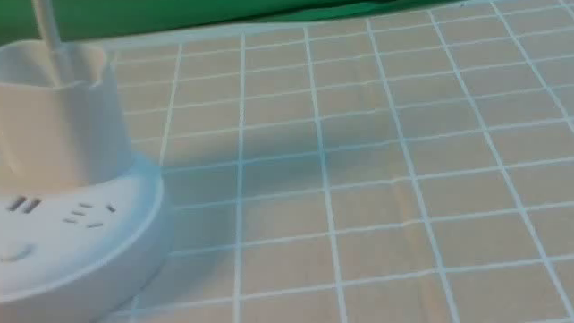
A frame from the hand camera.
(1) Figure out the depth difference between the spot at pixel [425, 99] and the closer desk lamp seen at [21, 272]
[A] 14 cm [B] 26 cm
Solution: [A]
(2) Can you see whether the spot at pixel [126, 39] or the spot at pixel [170, 181] is farther from the camera?
[A] the spot at pixel [170, 181] [B] the spot at pixel [126, 39]
Solution: [B]
(3) Is the camera more than 20 cm away from the spot at pixel [344, 187]?
[A] No [B] Yes
Solution: [B]
(4) Now find how far the desk lamp seen at [21, 272] is from the table seen at [461, 208].
[A] 30 cm [B] 44 cm [C] 20 cm
Solution: [C]
(5) Pick the farther one: the spot at pixel [333, 52] or the table seen at [461, 208].
[A] the table seen at [461, 208] [B] the spot at pixel [333, 52]
Solution: [B]
